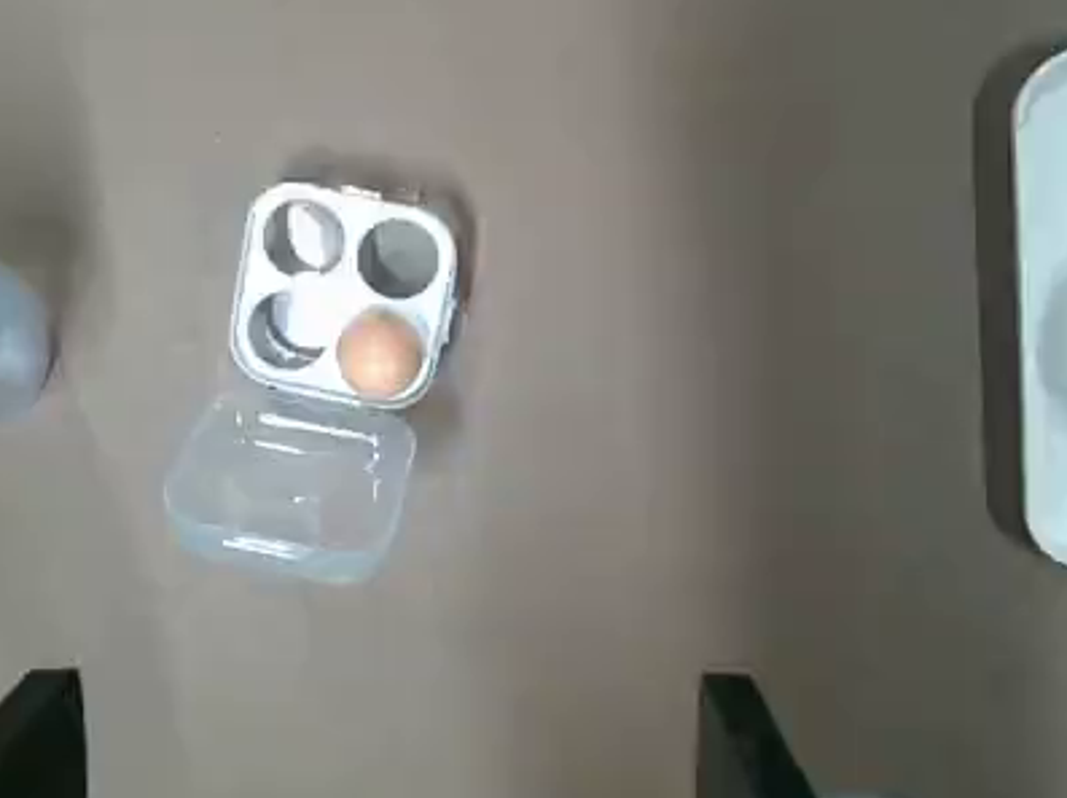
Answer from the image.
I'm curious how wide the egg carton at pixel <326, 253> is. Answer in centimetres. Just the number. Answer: 10.9
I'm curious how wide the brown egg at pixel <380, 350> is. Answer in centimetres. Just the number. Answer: 4.1
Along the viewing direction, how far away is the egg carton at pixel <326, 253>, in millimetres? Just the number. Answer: 523
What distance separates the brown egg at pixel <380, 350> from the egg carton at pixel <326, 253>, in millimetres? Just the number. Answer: 61
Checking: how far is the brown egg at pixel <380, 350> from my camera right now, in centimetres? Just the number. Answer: 50.0
